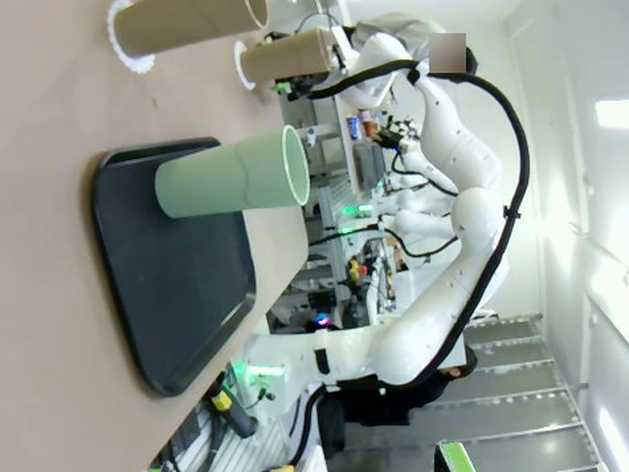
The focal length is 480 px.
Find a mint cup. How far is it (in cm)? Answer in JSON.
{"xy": [236, 178], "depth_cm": 48.6}
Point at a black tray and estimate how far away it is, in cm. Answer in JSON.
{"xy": [178, 292], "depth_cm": 54.9}
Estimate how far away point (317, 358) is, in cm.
100.8
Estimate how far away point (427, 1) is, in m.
3.478
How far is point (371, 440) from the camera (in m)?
4.260
